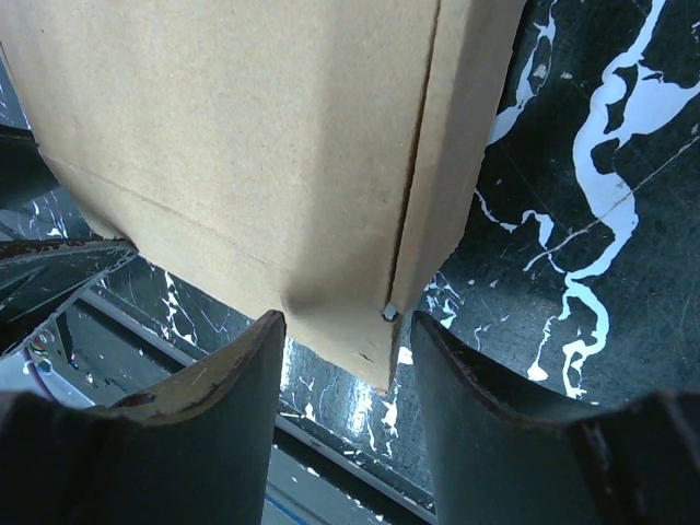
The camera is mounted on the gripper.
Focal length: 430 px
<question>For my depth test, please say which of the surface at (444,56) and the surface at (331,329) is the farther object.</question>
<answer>surface at (331,329)</answer>
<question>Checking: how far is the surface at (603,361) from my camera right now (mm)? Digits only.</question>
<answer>148</answer>
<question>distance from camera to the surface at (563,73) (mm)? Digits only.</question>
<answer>121</answer>
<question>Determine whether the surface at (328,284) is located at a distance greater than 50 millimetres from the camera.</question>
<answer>yes</answer>
